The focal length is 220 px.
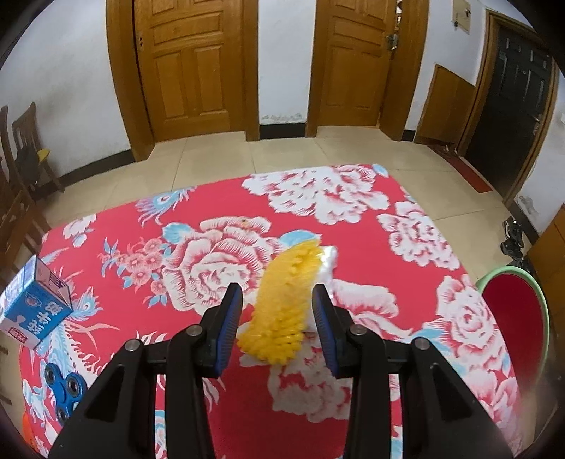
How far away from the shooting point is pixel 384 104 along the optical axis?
1657 millimetres

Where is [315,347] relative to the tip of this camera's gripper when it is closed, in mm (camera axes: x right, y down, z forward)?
(26, 49, 12)

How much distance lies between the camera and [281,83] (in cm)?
120.3

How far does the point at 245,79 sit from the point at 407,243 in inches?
55.83

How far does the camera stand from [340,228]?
219 millimetres

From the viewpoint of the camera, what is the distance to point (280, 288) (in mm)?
121

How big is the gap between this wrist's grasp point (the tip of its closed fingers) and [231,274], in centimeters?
6.7

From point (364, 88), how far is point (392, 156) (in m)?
0.71

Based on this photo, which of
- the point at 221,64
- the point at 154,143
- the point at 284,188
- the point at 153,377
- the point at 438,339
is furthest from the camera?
the point at 154,143

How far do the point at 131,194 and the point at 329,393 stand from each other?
143.7 cm

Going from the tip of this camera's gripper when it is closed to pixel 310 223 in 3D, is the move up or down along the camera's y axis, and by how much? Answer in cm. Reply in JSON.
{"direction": "up", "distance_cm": 4.5}

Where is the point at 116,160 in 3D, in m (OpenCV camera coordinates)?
(-1.283, -0.579, 1.278)

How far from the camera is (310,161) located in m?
1.33

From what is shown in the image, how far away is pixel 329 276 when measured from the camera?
0.526 ft

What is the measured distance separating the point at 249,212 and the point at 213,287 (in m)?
0.09

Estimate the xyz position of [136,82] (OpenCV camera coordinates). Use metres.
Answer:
(-1.056, -1.115, 1.037)

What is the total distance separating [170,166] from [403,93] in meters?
2.00

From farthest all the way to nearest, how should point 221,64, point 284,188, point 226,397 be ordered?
point 221,64 → point 284,188 → point 226,397

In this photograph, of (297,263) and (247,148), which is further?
(247,148)

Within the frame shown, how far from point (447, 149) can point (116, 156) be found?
3067 millimetres

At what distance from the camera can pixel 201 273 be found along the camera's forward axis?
0.596 feet

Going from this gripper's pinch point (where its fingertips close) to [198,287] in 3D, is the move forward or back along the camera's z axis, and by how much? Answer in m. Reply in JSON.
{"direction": "forward", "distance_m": 0.042}

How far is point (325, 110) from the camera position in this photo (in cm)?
163.1

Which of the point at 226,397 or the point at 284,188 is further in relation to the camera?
the point at 284,188

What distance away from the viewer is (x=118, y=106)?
985mm

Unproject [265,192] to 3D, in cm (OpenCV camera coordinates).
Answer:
(-1.7, -4.8, 25.3)

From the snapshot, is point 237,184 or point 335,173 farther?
point 335,173
